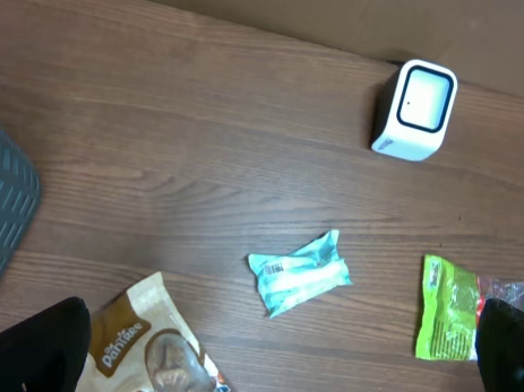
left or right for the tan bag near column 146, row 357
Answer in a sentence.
I'd say left.

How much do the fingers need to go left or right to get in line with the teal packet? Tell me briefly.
Estimate: 23 millimetres to the right.

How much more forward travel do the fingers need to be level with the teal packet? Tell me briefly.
320 millimetres along the approach axis.

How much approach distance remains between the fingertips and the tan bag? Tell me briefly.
Roughly 210 millimetres.

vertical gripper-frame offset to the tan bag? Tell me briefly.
Should be 272 millimetres down.

